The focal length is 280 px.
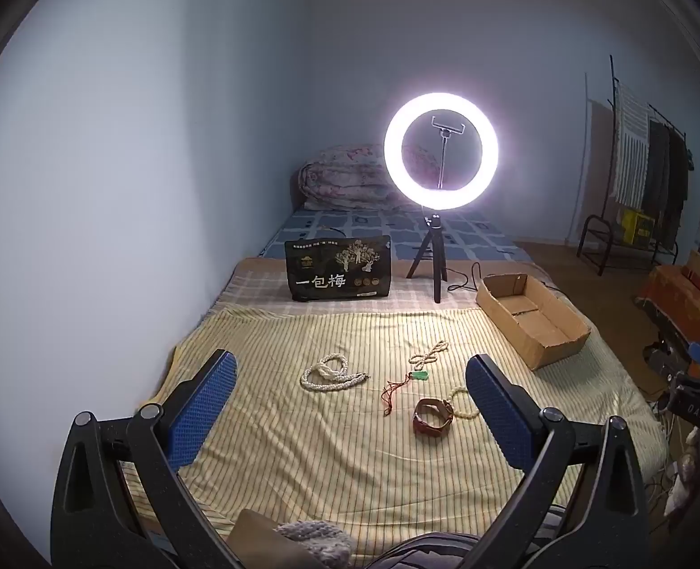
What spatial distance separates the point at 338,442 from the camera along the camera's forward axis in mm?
340

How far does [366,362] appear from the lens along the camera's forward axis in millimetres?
479

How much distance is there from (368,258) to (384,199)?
809mm

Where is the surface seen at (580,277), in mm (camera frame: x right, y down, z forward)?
(1569, -33, 1396)

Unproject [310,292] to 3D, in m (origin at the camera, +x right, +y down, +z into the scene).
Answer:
(-0.091, 0.019, 0.635)

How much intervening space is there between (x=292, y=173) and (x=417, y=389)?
122.0 centimetres

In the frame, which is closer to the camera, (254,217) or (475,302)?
(475,302)

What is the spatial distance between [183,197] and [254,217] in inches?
15.81

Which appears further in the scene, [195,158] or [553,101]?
[553,101]

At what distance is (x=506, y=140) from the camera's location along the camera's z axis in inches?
60.94

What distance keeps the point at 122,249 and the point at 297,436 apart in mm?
392

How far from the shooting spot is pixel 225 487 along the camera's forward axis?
0.866ft

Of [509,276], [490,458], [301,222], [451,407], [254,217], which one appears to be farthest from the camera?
[301,222]

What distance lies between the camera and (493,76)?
1.30m

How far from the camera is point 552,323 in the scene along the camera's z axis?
52.5 centimetres

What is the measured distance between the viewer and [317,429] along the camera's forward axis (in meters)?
0.36

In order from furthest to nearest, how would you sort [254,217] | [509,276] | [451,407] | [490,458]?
[254,217] → [509,276] → [451,407] → [490,458]

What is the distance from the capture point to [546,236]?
188.4 cm

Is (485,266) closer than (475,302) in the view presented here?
No

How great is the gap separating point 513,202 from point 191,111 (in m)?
2.10

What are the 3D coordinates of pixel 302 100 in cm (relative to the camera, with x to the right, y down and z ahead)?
(-28.0, -107.5, 134.7)

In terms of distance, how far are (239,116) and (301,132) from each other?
2.751 feet

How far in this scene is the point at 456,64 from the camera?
130.8cm
